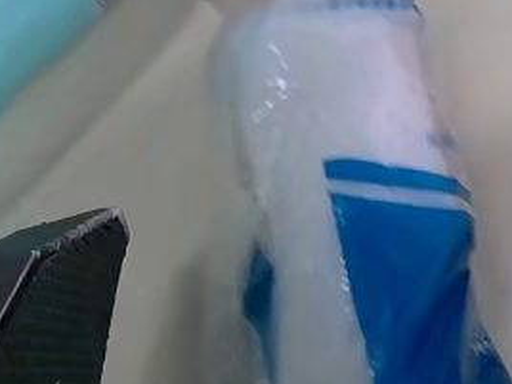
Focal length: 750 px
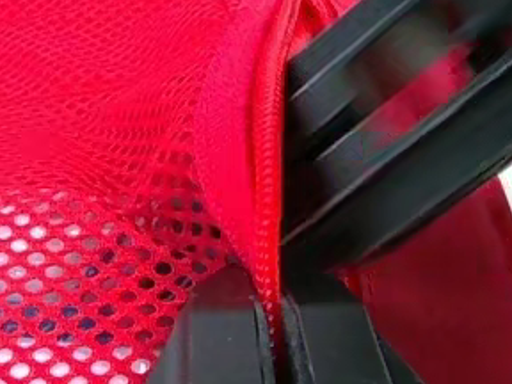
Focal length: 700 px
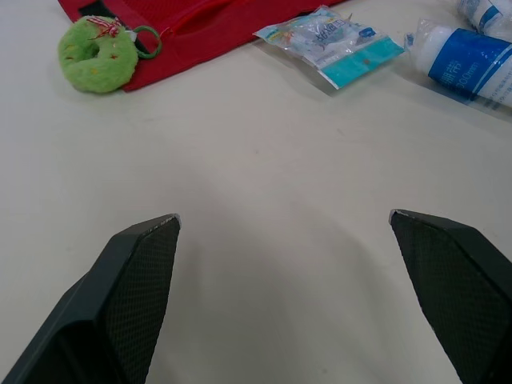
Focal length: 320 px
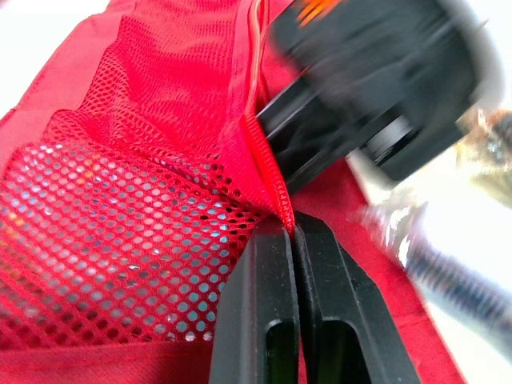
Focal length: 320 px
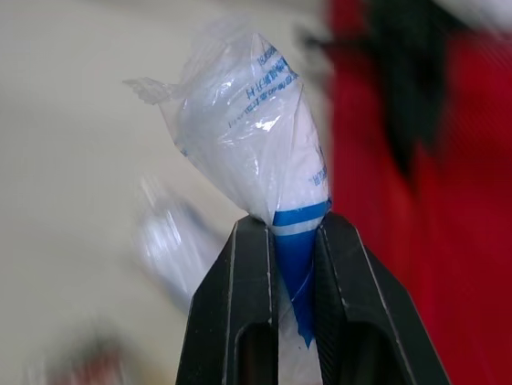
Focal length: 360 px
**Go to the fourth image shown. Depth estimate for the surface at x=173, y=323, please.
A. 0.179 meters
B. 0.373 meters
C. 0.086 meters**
C

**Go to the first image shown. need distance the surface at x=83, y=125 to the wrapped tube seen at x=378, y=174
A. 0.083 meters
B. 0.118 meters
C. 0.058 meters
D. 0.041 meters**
C

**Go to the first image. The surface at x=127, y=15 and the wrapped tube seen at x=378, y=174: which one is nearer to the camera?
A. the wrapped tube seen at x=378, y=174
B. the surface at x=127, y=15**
A

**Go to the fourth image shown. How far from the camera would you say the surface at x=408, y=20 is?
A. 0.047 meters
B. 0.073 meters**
B

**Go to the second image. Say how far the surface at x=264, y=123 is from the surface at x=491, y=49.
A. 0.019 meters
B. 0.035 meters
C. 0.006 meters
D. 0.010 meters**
B

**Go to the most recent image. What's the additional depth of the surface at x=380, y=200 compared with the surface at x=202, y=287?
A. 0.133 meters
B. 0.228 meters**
A

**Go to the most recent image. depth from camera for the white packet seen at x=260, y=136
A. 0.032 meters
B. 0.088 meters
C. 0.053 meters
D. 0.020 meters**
B

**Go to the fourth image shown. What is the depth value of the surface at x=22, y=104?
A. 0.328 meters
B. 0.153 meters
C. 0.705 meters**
B

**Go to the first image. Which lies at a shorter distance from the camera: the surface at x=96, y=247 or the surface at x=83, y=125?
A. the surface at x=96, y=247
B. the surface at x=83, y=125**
A

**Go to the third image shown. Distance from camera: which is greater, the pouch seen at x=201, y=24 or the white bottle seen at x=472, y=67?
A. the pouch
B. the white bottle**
A

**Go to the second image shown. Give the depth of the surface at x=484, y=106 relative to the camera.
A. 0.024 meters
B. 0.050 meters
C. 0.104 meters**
C

